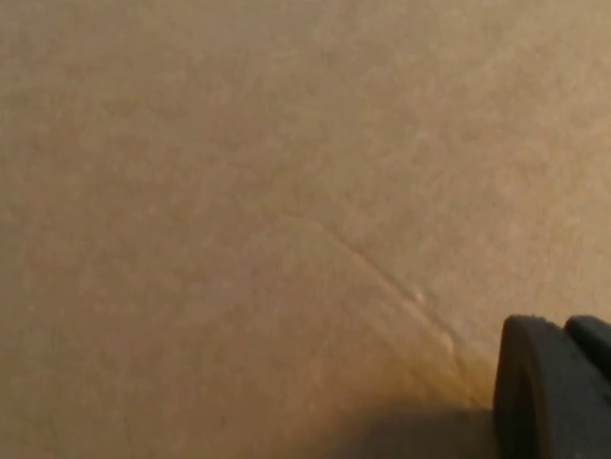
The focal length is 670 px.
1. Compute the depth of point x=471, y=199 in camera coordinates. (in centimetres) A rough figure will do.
Around 15 cm.
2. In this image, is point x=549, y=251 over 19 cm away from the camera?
No.
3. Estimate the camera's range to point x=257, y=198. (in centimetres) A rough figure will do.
Around 15 cm.
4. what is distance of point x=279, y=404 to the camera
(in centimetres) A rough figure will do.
Around 12 cm.
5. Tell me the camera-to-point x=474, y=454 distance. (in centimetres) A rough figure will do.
Around 12 cm.
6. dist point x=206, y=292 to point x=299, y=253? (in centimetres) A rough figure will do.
Around 2 cm.
